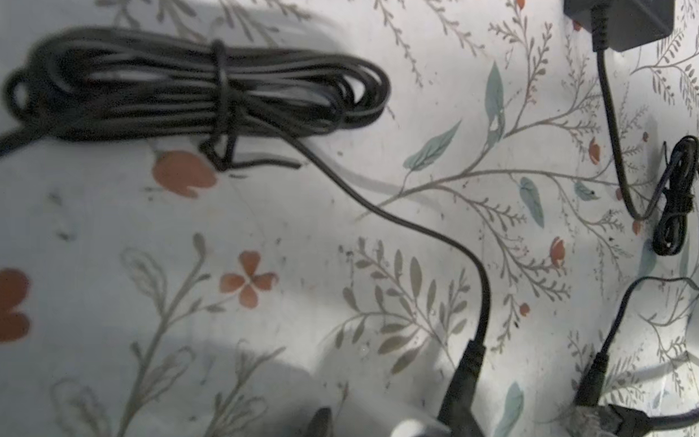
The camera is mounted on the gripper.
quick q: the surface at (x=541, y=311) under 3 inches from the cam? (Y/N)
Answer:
N
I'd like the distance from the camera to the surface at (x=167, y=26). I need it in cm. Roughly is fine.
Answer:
8
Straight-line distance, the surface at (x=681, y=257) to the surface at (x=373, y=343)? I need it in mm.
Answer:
239
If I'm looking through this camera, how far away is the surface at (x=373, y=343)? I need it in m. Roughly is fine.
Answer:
0.11
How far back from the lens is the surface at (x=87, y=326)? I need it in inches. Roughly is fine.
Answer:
3
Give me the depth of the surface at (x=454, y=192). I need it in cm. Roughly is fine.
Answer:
13
